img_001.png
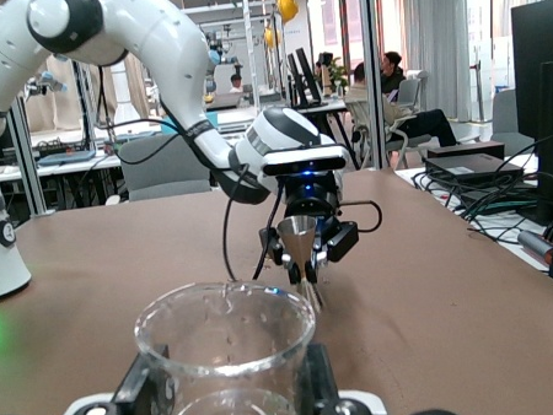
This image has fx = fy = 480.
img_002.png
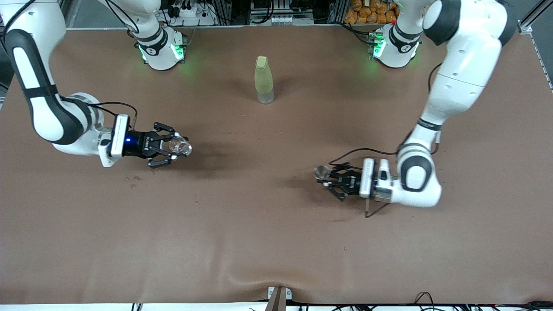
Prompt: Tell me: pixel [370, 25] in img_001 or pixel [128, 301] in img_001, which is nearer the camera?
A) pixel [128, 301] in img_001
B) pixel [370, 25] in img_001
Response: A) pixel [128, 301] in img_001

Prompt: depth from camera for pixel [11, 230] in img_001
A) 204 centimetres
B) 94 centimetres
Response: B) 94 centimetres

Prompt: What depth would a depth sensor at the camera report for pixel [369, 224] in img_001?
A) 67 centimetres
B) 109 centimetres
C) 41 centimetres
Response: B) 109 centimetres

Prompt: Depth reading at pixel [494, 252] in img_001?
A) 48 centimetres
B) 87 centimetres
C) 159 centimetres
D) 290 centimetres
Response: B) 87 centimetres

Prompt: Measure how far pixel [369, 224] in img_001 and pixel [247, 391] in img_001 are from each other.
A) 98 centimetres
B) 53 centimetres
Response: A) 98 centimetres

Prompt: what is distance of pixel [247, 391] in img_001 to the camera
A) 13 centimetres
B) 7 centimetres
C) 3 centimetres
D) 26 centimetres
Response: A) 13 centimetres

